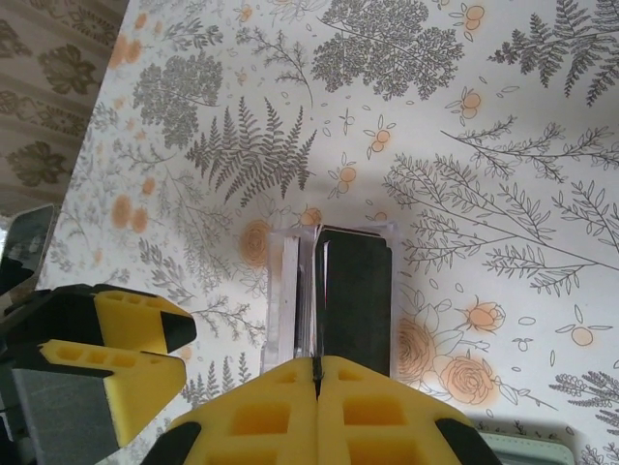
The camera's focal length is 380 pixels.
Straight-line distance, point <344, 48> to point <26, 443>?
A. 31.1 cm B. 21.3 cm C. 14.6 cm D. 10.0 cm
A

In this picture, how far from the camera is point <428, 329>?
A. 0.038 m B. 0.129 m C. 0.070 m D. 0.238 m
D

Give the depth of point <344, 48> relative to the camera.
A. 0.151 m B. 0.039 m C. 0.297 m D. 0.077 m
C

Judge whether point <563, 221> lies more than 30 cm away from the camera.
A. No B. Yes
A

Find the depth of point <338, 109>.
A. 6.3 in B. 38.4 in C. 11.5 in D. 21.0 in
C

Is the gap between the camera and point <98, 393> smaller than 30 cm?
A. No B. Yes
B

